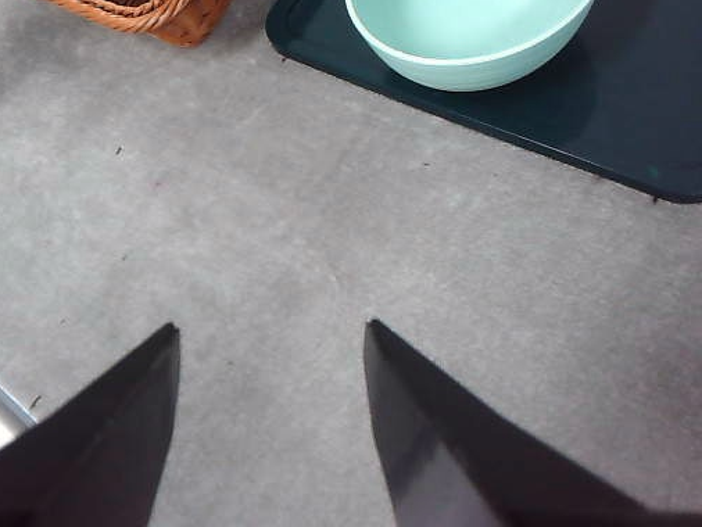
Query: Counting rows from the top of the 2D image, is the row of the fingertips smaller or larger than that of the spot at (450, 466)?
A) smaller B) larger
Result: A
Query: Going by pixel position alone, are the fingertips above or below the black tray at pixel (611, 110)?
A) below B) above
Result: A
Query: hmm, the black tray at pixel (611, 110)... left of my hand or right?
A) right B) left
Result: A
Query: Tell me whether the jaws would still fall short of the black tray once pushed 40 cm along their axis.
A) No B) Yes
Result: A
